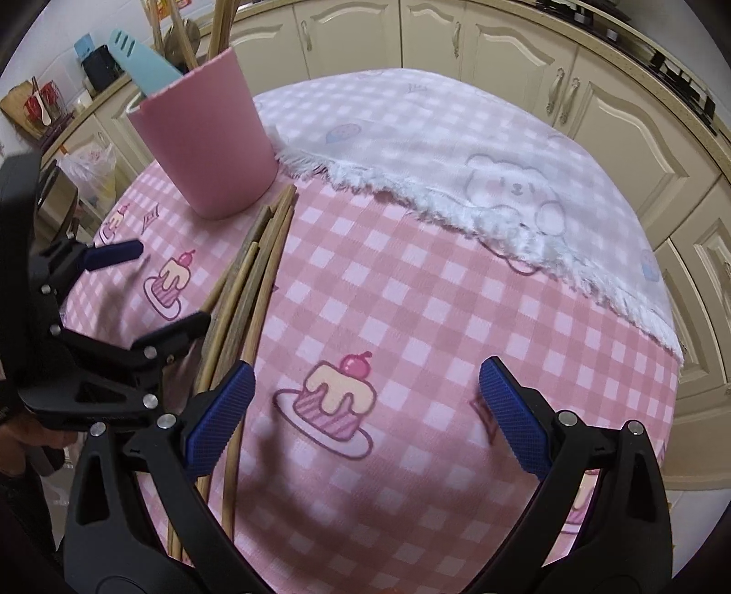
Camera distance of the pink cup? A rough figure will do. 13 cm.
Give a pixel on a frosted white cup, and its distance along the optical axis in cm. There isn't a frosted white cup in this view.
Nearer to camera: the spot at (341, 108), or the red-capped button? I can't tell, because I don't see any red-capped button.
